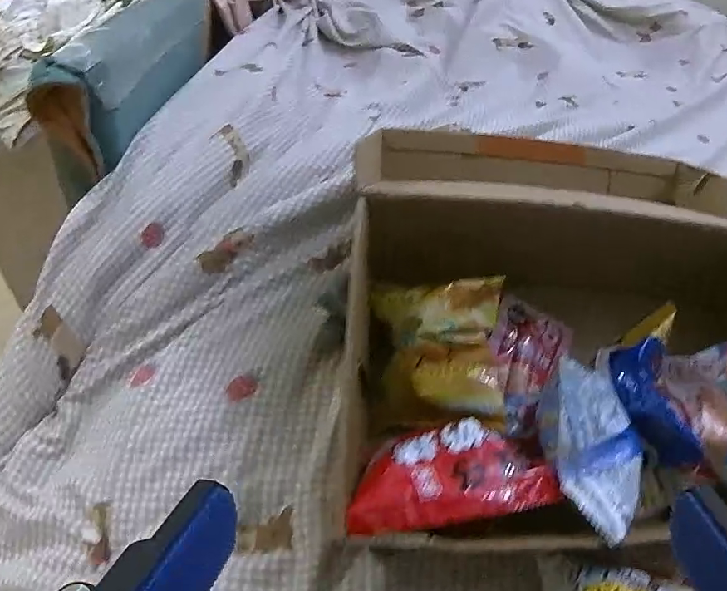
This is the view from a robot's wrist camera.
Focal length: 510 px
Prompt: Depth-wise, the point at column 217, row 535 or the point at column 443, row 48: which comes first?
Response: The point at column 217, row 535.

Prompt: I'd like the distance from the camera to the point at column 225, row 131.
Response: 52.3 centimeters.

Prompt: Of the point at column 552, row 483 and the point at column 195, row 283, which has the smaller depth?
Response: The point at column 552, row 483.

Prompt: closest to cam between the point at column 723, row 127 and the point at column 721, row 539?
Response: The point at column 721, row 539.

Prompt: What is the direct line distance between the point at column 721, row 539 and the point at column 225, row 131?
Response: 54.9 centimeters.

